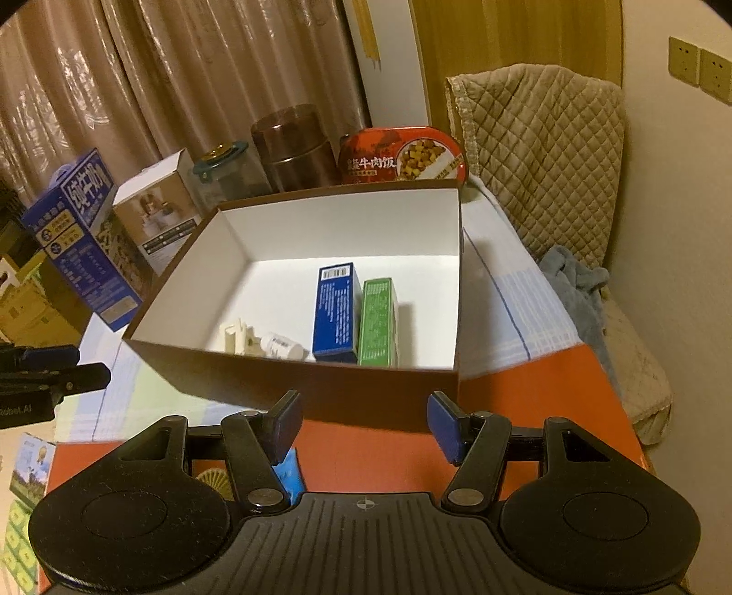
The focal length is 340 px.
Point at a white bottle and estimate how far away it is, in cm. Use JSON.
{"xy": [280, 348], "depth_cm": 36.8}
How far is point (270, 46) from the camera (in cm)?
94.1
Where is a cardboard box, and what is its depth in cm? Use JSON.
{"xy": [252, 263], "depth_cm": 52.6}
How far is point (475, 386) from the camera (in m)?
0.32
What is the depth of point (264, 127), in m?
0.43
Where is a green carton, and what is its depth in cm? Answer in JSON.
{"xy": [377, 346], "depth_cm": 30.8}
